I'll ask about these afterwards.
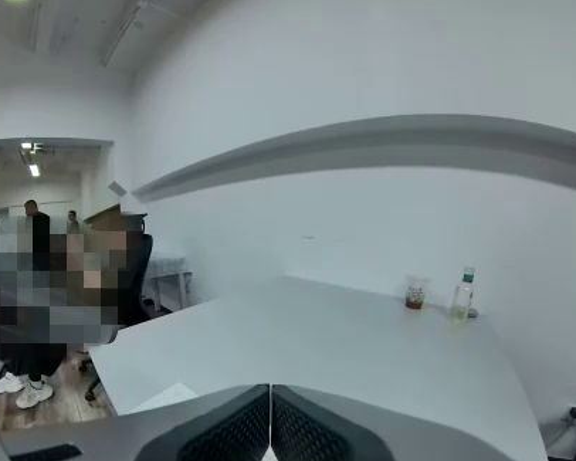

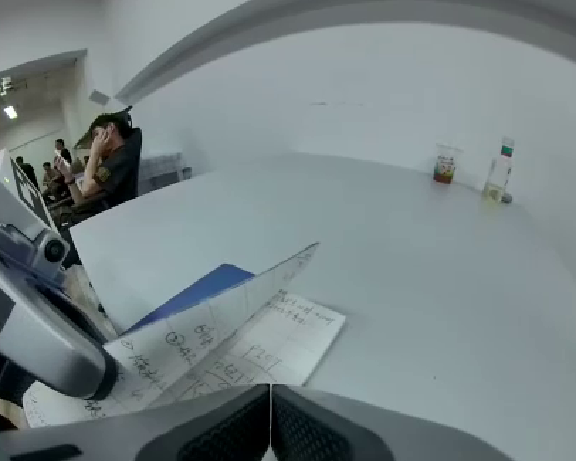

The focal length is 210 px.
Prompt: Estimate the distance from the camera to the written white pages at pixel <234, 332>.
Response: around 15 cm

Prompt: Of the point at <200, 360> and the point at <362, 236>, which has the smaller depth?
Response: the point at <200, 360>

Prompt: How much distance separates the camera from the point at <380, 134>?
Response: around 82 cm

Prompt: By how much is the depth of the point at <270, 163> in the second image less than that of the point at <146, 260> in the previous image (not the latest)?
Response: 36 cm

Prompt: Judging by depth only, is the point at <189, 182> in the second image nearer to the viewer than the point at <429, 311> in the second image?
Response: nope

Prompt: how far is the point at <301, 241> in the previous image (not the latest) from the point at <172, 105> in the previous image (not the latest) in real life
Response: around 153 cm

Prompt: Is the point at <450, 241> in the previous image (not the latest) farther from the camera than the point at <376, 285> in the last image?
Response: yep

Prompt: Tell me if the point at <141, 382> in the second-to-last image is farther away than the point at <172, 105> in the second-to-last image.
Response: nope

